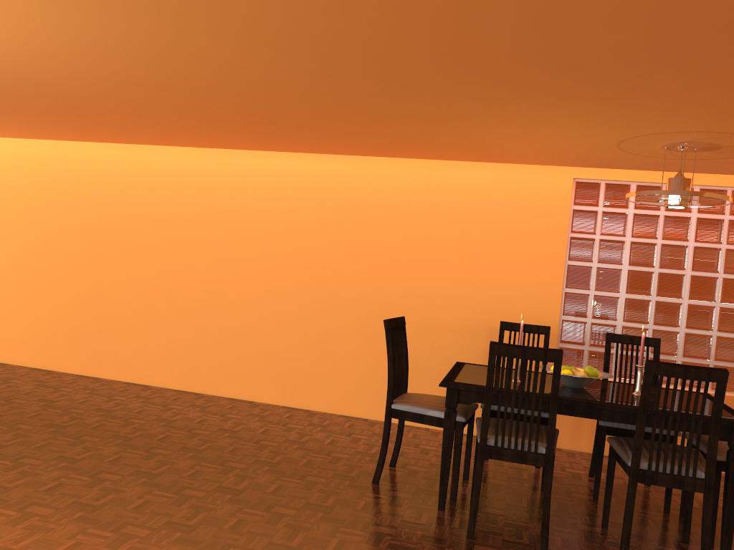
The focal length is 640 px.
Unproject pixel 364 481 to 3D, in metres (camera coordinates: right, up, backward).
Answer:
(-0.01, -1.01, -3.10)

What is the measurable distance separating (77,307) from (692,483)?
4.29 meters

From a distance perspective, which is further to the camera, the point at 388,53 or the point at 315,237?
the point at 315,237

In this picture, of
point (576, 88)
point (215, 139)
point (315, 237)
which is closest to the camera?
point (576, 88)

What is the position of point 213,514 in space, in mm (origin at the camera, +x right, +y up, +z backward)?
(-618, -963, -2554)

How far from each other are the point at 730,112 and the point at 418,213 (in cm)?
221

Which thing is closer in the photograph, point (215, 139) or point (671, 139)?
point (671, 139)

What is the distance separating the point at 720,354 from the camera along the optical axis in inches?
151

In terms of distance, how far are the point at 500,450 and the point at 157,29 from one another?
1.96 m

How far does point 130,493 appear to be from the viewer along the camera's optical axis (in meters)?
2.69

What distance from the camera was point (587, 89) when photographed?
6.99 feet

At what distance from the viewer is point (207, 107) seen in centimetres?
295

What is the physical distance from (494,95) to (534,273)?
77.7 inches

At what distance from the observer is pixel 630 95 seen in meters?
2.16

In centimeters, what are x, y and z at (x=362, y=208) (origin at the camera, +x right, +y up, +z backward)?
(-3, 45, -435)

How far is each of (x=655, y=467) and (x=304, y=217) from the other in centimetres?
279

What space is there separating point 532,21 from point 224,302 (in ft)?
11.2

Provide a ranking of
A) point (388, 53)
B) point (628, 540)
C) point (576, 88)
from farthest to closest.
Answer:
1. point (628, 540)
2. point (576, 88)
3. point (388, 53)

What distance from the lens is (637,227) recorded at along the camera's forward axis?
3941 millimetres

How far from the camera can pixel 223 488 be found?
9.31ft

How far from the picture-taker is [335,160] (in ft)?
14.4

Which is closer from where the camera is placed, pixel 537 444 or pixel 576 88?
pixel 576 88

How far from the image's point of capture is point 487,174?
4.15 meters
